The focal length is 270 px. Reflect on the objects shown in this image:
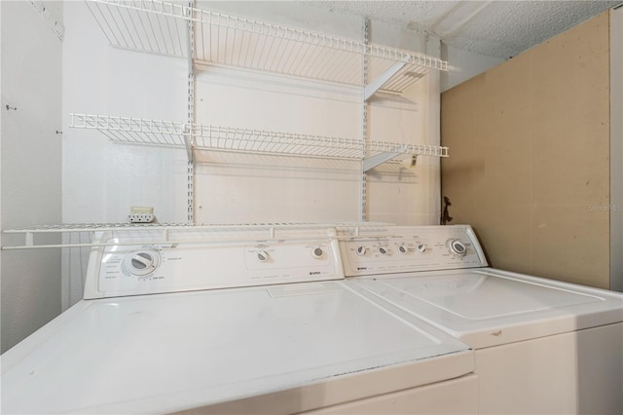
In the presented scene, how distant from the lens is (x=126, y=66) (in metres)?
1.11

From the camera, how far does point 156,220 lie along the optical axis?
113cm

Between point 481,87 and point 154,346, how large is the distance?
5.56ft

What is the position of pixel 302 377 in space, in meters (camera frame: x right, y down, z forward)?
(-0.01, 0.27, 0.43)

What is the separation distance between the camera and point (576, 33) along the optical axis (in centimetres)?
99

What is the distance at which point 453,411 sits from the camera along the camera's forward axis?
1.66ft

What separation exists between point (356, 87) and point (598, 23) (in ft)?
2.98

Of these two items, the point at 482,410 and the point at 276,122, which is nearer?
the point at 482,410

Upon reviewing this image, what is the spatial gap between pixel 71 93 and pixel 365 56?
1335 millimetres

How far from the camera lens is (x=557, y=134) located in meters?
1.05

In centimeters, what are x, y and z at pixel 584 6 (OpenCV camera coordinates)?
(134, -98, 130)

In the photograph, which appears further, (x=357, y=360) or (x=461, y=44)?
(x=461, y=44)

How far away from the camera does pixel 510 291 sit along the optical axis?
0.88 meters

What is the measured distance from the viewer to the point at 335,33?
54.2 inches

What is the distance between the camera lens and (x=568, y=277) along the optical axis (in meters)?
1.01

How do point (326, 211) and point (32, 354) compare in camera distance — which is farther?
point (326, 211)

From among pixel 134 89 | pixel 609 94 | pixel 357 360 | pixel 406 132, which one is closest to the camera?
pixel 357 360

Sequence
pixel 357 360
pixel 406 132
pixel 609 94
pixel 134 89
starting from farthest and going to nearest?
pixel 406 132 > pixel 134 89 > pixel 609 94 > pixel 357 360

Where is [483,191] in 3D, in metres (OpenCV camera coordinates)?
(0.87, -0.08, 1.34)

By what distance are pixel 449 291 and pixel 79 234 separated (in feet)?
4.61

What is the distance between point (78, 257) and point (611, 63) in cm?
208

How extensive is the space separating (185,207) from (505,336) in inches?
46.3

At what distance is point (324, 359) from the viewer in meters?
0.48
